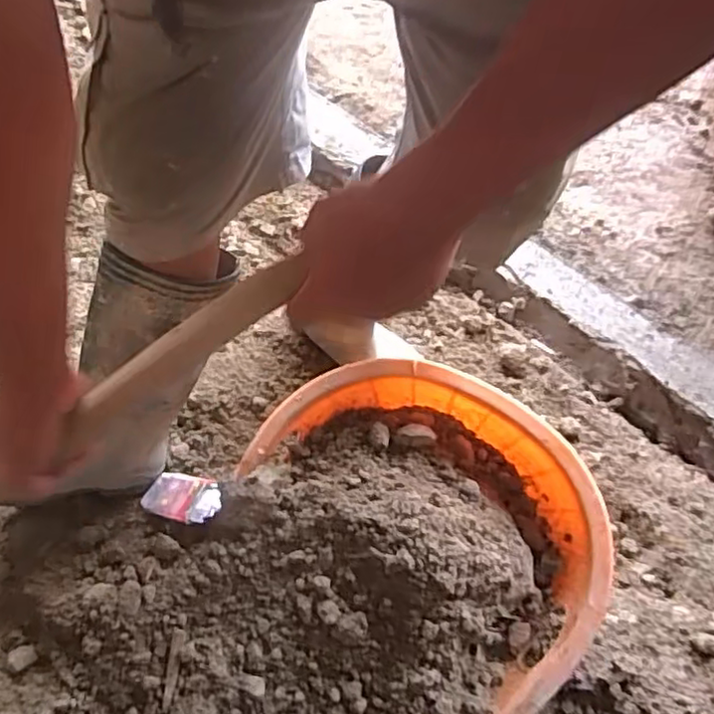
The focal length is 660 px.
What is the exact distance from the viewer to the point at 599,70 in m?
0.351

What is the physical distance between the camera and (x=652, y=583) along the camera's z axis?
36.06 inches

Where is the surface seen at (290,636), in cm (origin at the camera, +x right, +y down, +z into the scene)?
(-8.1, 33.0, 75.7)

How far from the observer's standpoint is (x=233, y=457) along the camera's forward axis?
91.8cm

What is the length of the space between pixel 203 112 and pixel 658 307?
36.19 inches

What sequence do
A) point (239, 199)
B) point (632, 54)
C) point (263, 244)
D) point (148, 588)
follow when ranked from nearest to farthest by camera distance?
1. point (632, 54)
2. point (239, 199)
3. point (148, 588)
4. point (263, 244)

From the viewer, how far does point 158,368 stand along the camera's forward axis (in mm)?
460

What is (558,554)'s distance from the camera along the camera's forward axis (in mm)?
839

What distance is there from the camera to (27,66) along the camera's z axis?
33.6 cm

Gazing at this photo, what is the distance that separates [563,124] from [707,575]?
0.755 m

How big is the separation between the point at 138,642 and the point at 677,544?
704 mm

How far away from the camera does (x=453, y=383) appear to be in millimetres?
839

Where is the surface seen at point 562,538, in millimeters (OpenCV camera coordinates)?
(236, 220, 836)

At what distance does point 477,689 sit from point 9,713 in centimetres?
54.6

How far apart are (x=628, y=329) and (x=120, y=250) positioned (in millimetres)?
786

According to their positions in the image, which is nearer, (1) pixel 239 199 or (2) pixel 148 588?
(1) pixel 239 199

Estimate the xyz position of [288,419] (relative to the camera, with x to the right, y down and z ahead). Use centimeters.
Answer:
(-9.4, 8.2, 84.9)

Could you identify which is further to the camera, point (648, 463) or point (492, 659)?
point (648, 463)

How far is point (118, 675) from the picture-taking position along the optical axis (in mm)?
721

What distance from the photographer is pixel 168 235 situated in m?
0.632

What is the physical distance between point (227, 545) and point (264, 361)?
309mm

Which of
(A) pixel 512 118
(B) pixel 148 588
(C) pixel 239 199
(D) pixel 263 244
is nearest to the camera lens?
(A) pixel 512 118

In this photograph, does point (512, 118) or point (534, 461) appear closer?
point (512, 118)
